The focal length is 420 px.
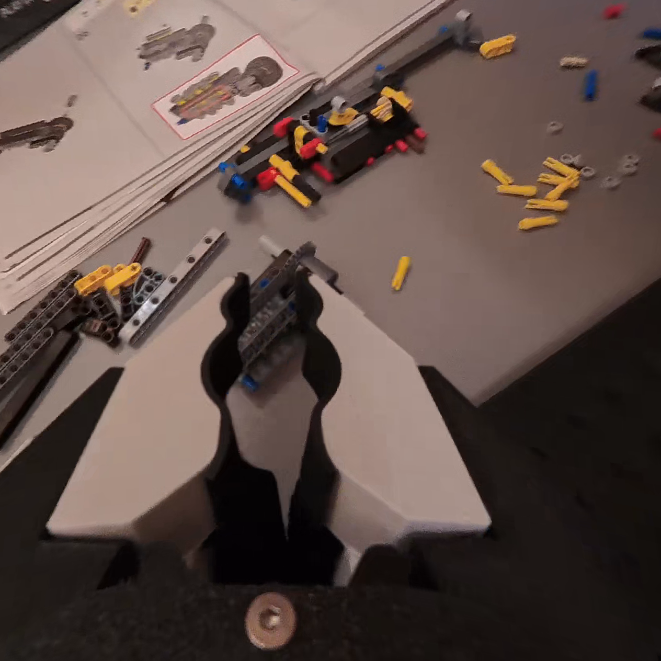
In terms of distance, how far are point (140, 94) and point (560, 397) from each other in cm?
32.8

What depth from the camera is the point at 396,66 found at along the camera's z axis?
0.307 metres

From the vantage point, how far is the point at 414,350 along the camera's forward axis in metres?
0.227

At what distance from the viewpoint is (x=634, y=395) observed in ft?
0.658

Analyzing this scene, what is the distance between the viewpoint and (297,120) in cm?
28.7

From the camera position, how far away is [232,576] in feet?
0.584

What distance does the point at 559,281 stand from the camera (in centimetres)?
24.7

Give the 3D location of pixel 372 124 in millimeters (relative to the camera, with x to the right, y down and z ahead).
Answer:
(24, -137, 287)

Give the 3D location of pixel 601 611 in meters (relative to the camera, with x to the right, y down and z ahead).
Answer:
(0.034, 0.036, 0.060)

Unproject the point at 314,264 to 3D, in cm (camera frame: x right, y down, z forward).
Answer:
(-1.1, -3.4, 22.2)

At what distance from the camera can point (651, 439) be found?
0.193 m

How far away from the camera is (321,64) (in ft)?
1.026

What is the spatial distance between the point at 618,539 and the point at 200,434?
0.576ft

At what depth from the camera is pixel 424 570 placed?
0.208ft

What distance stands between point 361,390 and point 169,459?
4.1 centimetres
